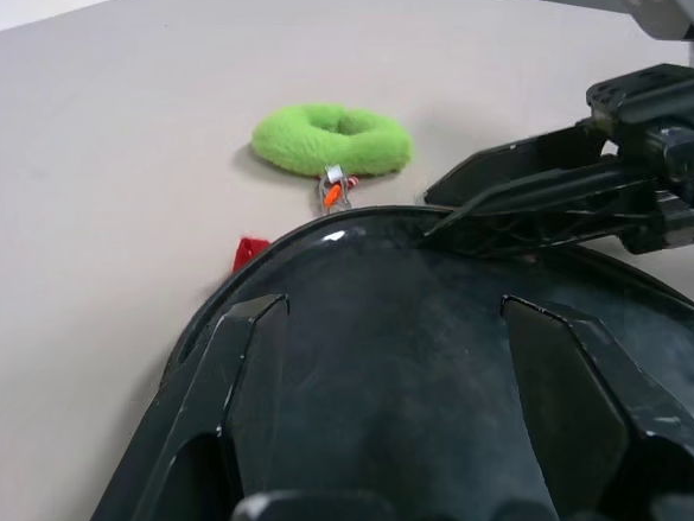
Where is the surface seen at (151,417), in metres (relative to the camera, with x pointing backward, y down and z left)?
(-0.063, 0.021, 0.026)

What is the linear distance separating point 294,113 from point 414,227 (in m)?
0.094

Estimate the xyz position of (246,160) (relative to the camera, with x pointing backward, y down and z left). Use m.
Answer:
(-0.248, -0.052, 0.053)

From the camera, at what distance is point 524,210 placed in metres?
0.156

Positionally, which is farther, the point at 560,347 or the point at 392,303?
the point at 392,303

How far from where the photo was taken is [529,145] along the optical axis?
0.642 ft

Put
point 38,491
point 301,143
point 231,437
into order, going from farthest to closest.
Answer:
point 301,143, point 38,491, point 231,437

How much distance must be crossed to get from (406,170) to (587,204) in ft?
0.363

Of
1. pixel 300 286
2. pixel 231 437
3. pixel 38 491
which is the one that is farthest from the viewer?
pixel 300 286

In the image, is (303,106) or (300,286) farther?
(303,106)

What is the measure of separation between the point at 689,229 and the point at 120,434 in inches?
7.35

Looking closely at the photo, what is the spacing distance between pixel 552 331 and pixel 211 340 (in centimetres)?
5.8

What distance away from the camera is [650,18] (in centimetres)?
15.9

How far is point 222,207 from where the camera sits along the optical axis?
218 millimetres

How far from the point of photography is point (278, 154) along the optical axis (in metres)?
0.226

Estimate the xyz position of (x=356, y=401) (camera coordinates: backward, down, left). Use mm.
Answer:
(-139, 42, -3)

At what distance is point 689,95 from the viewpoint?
13.8cm

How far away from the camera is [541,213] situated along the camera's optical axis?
0.156 m

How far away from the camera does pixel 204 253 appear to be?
192 mm

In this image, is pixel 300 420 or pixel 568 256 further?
pixel 568 256

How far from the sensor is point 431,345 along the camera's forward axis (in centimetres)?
15.5

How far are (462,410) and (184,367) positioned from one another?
95 mm

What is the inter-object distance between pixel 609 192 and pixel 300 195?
0.433 feet
